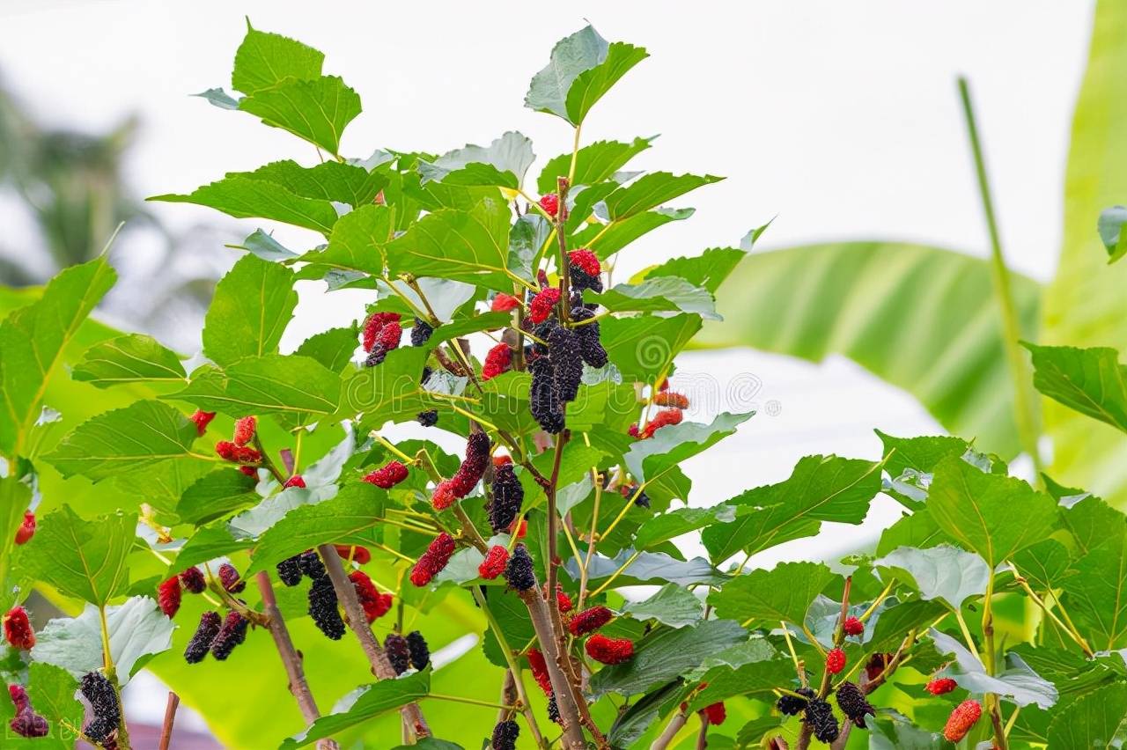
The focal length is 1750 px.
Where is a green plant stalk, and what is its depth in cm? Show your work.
Position in the image: (1006, 299)
Opposite edges: (962, 77), (1041, 486)
Apparent size = sqrt((1041 - 962)^2 + (486 - 77)^2) = 417 px
Real size ≈ 37.6 cm
Depth = focal length * real size / apparent size = 1750 * 37.6 / 417 = 157.8 cm
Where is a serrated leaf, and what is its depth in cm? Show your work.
Position in the image: (125, 442)
Opposite edges: (45, 459), (194, 424)
Apparent size = sqrt((194 - 45)^2 + (459 - 424)^2) = 153 px
Real size ≈ 6.7 cm
Depth = focal length * real size / apparent size = 1750 * 6.7 / 153 = 76.6 cm
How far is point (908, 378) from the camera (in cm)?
225.4
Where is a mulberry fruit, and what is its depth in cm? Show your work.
Position in the image: (546, 398)
Opposite edges: (538, 359), (552, 434)
Apparent size = sqrt((552 - 538)^2 + (434 - 359)^2) = 76 px
Real size ≈ 2.9 cm
Depth = focal length * real size / apparent size = 1750 * 2.9 / 76 = 66.8 cm
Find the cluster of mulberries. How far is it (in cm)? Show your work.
Position in the image: (100, 709)
Opposite edges: (95, 672), (107, 746)
Apparent size = sqrt((107 - 95)^2 + (746 - 672)^2) = 75 px
Real size ≈ 3.2 cm
Depth = focal length * real size / apparent size = 1750 * 3.2 / 75 = 74.7 cm
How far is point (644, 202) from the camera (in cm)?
71.5
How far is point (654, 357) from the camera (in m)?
0.815
